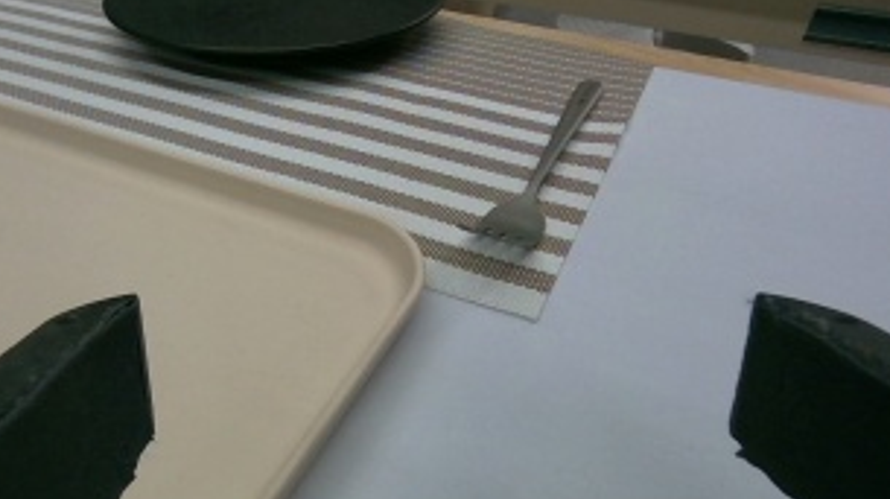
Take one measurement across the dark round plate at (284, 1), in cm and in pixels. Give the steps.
True size ≈ 20.2 cm
Opposite edges: (103, 1), (442, 1)
Size in the image = 442 − 103 = 339 px
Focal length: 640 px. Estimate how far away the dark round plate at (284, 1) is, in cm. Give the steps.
Distance = focal length × true size ÷ size in the image = 640 × 20.2 ÷ 339 = 38.1 cm
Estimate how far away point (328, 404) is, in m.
0.162
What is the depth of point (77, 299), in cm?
20.6
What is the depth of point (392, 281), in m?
0.212
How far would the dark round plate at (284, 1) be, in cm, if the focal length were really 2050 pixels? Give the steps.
Distance = focal length × true size ÷ size in the image = 2050 × 20.2 ÷ 339 = 122.2 cm
